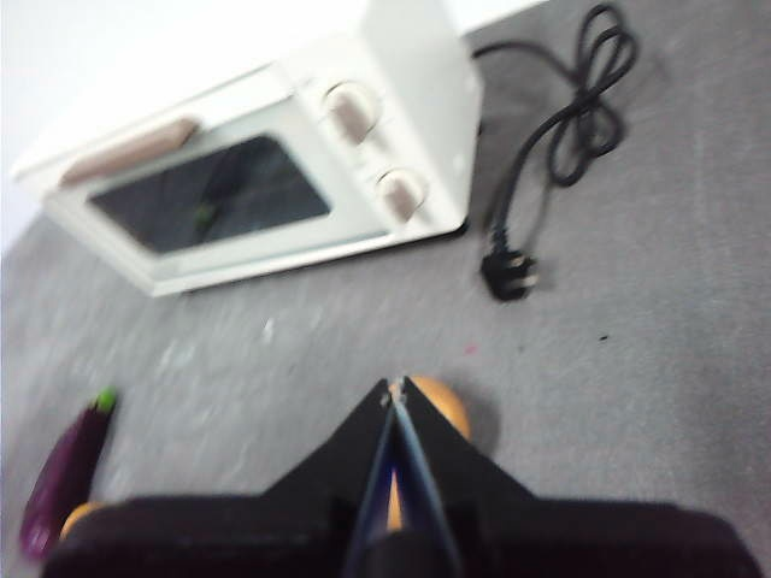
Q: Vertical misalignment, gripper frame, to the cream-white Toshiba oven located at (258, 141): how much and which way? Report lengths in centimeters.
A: up by 2.8 centimeters
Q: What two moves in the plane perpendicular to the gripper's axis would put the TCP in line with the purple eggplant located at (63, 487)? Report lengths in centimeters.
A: left by 27.3 centimeters, down by 24.4 centimeters
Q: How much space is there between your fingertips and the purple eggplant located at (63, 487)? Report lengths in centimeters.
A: 44.0 centimeters
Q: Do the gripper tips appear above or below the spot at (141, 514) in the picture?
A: above
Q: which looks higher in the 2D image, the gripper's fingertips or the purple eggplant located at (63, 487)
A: the gripper's fingertips
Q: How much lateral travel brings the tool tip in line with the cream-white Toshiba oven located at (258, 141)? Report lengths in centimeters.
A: left by 10.0 centimeters
